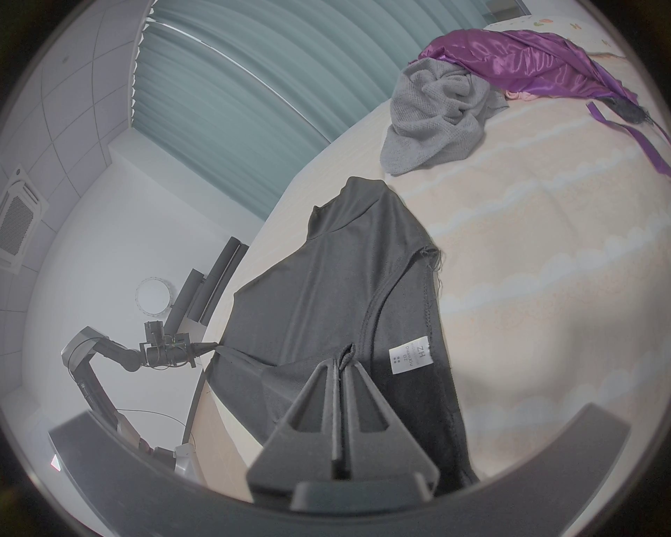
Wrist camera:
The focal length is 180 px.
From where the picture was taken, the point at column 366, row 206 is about 257 mm away.
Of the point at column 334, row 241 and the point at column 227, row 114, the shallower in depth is the point at column 334, row 241.
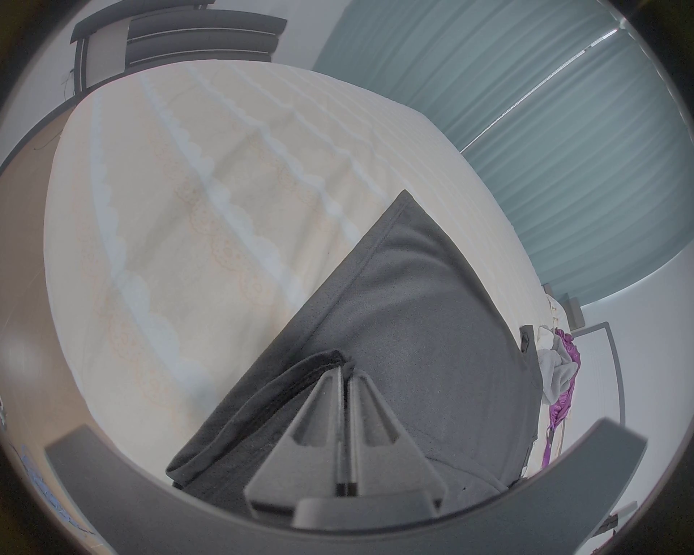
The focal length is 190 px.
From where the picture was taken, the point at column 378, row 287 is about 145 mm away.
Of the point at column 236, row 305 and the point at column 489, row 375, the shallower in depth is the point at column 236, row 305.
